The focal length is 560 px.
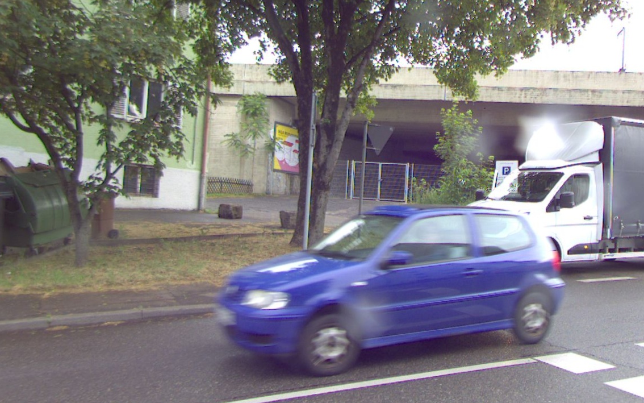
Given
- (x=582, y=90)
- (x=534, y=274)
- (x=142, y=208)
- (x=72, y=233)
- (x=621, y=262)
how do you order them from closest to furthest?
1. (x=534, y=274)
2. (x=72, y=233)
3. (x=621, y=262)
4. (x=142, y=208)
5. (x=582, y=90)

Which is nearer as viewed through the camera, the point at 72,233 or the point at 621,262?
the point at 72,233

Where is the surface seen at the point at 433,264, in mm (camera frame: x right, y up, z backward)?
(1071, -573, -5290)

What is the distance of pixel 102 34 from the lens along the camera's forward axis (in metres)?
7.32

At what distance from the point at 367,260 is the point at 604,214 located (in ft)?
26.7

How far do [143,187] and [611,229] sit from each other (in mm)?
13859

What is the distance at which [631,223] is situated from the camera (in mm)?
11679

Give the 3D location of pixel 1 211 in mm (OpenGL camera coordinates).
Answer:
(-5281, -151, -9833)

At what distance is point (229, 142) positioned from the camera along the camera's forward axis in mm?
33448

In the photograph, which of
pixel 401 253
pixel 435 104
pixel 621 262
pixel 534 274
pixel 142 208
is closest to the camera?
pixel 401 253

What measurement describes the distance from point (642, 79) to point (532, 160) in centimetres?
2074

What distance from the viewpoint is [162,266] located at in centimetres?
981

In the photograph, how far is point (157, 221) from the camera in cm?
1399

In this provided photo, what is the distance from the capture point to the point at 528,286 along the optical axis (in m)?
5.70

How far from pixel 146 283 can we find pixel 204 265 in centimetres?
138

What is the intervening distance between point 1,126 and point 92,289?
8867 millimetres

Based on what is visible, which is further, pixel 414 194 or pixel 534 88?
pixel 534 88

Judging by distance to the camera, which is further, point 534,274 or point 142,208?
point 142,208

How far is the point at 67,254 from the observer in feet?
33.7

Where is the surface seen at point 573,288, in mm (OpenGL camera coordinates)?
(2834, -941, -6081)

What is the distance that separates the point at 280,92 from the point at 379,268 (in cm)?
2848

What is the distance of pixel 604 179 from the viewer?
11306 millimetres

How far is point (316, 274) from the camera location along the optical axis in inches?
206
